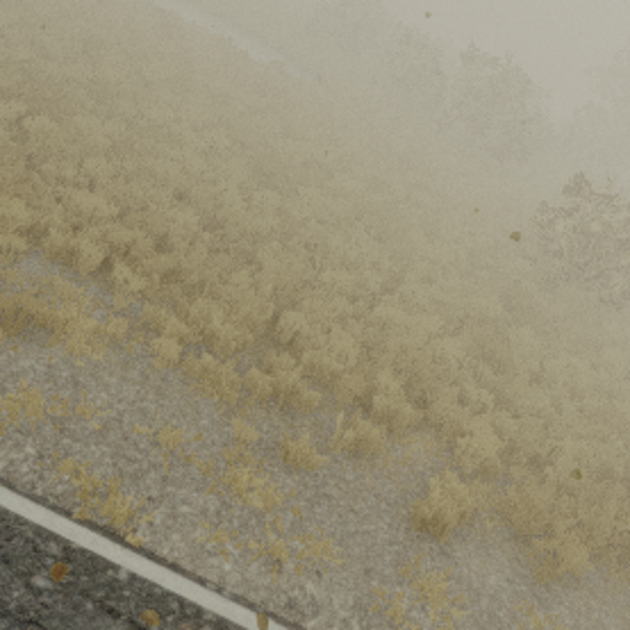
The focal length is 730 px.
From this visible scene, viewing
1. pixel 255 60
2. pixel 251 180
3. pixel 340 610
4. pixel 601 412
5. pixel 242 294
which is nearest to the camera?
pixel 340 610

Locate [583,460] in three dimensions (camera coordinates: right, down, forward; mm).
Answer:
(3637, 1857, 10122)

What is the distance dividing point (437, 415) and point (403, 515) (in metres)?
2.05

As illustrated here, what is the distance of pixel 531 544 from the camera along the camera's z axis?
8389 mm

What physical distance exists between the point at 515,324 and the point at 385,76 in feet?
59.0

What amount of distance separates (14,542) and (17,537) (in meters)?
0.04

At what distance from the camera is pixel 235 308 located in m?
9.42

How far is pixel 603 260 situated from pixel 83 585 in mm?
13177

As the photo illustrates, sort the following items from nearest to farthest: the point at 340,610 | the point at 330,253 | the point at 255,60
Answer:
the point at 340,610 → the point at 330,253 → the point at 255,60

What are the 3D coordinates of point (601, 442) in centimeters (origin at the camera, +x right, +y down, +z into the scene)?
(426, 178, 1104)

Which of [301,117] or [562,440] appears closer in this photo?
[562,440]

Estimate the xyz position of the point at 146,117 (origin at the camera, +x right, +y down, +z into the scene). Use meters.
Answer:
(-3.34, -4.02, 14.29)

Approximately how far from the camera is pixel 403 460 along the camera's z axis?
8545 mm

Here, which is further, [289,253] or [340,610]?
[289,253]

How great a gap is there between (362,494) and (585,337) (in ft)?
23.5

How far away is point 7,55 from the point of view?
13618 mm

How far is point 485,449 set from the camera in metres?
8.79

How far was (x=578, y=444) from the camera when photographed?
10277 mm

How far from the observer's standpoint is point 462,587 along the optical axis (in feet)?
24.4

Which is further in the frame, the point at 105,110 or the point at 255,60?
the point at 255,60

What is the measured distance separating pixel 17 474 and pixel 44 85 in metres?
8.88

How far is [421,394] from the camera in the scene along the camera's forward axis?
33.1 ft

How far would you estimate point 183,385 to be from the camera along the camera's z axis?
321 inches
